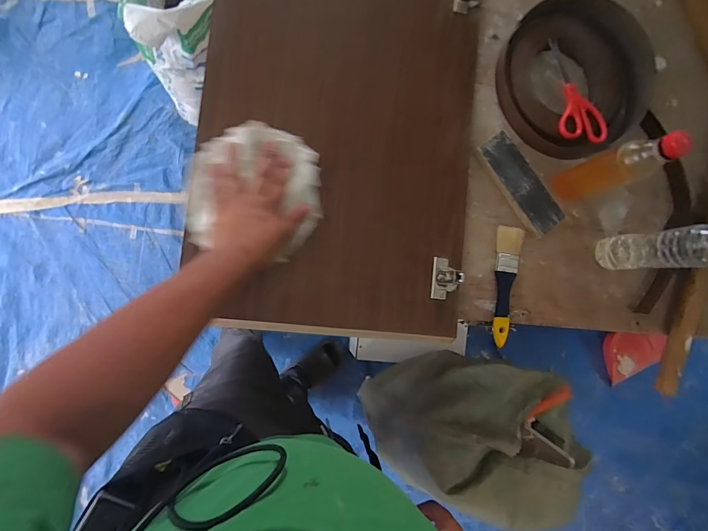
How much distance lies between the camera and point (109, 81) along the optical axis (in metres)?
1.18

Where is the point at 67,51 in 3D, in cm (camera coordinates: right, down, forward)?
(-95.7, -71.6, 115.0)

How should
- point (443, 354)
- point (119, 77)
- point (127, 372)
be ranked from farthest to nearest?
1. point (119, 77)
2. point (443, 354)
3. point (127, 372)

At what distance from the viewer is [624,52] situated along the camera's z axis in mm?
575

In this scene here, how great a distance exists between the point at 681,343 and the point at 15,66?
1.91 m

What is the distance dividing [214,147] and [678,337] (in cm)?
78.9

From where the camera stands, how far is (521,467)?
2.305 ft

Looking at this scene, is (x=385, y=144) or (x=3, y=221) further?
(x=3, y=221)

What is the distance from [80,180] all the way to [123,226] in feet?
0.69

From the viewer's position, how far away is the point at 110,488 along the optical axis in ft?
1.23

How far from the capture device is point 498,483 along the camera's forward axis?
2.340 ft

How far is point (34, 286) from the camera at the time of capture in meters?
1.11

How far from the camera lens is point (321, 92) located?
50.0 centimetres

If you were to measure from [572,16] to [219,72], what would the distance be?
0.59m

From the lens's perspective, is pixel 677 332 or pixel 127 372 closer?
pixel 127 372

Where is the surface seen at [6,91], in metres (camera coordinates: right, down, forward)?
(-1.129, -0.567, 1.118)

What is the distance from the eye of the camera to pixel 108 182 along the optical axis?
1.17m

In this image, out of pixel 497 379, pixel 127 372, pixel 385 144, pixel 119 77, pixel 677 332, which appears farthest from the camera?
pixel 119 77

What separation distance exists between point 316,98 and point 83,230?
3.503 ft

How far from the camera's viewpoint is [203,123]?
473 millimetres

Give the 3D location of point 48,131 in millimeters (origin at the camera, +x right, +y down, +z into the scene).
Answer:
(-1018, -445, 1144)

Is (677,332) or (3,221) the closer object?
(677,332)

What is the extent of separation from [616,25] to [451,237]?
1.497 feet
